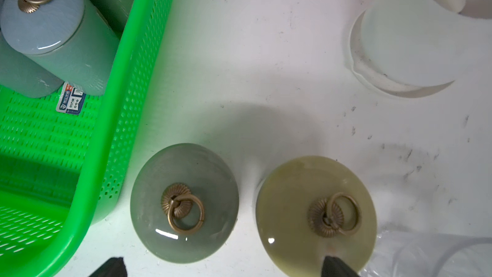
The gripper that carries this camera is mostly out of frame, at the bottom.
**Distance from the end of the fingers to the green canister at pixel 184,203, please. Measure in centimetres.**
Close to 5.2 centimetres.

